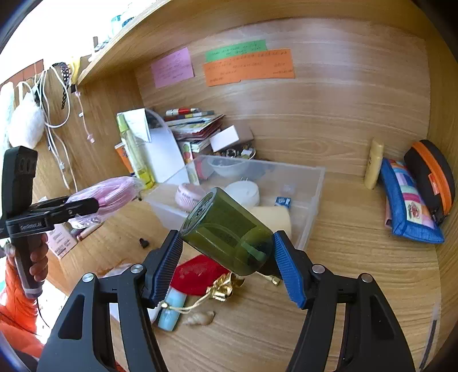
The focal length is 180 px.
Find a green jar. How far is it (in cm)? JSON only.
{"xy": [218, 227], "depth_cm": 9.4}
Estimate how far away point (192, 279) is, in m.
0.185
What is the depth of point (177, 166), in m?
0.403
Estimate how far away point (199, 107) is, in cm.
42.5
